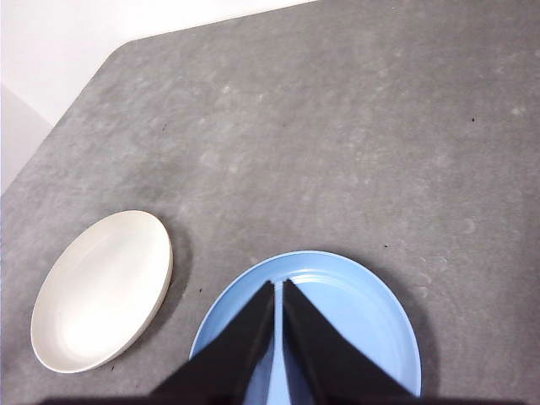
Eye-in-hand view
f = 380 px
**Question:** What depth does the camera see the white plate at <102, 291> at? (Unit: m) Leave out the unit.
**Answer:** 0.476

**Question:** Say how far the spot at pixel <421, 245> is from the blue plate at <354, 321>. (Unit: m) Leave out the unit.
**Answer:** 0.092

**Question:** Compute the depth of the blue plate at <354, 321> in camera coordinates. (Unit: m) Leave out the unit.
**Answer:** 0.326

**Question:** how far behind the spot at pixel <369, 321>, depth-wise, is the spot at pixel <376, 227>? (Unit: m) Leave out the unit.
**Answer:** 0.055

**Question:** which of the spot at pixel <385, 142> and the spot at pixel <310, 256> does the camera see from farther away
**Answer:** spot at pixel <385, 142>

**Question:** does the spot at pixel <161, 200> sit further than 1 metre away from the lens
(yes/no)
**Answer:** no

**Question:** Not the pixel distance, the real one: how far is the white plate at <102, 291> from the spot at pixel <385, 142>? (Unit: m) Leave out the unit.
**Answer:** 0.386

**Question:** Is it the case that the spot at pixel <361, 359> lies farther from the camera than the spot at pixel <421, 245>? (yes/no)
**Answer:** no

